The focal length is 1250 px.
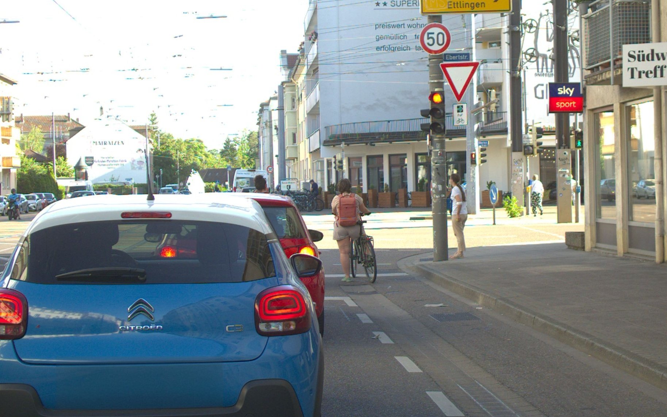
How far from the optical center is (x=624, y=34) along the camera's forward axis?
19.2 meters

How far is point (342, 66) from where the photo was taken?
74020 millimetres

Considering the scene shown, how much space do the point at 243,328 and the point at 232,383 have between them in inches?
9.8

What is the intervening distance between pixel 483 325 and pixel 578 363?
3076 millimetres

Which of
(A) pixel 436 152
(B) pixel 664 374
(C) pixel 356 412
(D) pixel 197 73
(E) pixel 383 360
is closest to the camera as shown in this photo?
(C) pixel 356 412

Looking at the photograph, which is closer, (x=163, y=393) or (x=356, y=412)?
(x=163, y=393)

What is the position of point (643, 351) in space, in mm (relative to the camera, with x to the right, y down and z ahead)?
(2558, 1169, 10363)

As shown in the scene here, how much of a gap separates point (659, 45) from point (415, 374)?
33.2 feet

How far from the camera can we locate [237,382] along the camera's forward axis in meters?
5.58

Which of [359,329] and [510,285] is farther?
[510,285]

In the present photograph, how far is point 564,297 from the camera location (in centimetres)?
1507

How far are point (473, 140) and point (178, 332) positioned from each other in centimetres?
6332

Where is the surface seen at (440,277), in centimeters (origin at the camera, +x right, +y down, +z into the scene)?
(174, 112, 2041)

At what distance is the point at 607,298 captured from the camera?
580 inches

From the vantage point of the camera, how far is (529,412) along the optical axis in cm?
877

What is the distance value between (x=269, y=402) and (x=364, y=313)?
32.4 feet

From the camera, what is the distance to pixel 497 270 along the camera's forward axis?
783 inches

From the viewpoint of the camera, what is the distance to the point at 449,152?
227ft

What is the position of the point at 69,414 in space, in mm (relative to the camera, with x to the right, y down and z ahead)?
(-1161, 900, 5503)

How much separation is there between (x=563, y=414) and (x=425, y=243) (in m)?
22.0

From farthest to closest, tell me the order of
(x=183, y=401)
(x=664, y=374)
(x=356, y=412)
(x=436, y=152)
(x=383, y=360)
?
(x=436, y=152), (x=383, y=360), (x=664, y=374), (x=356, y=412), (x=183, y=401)

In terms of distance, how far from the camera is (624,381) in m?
9.66
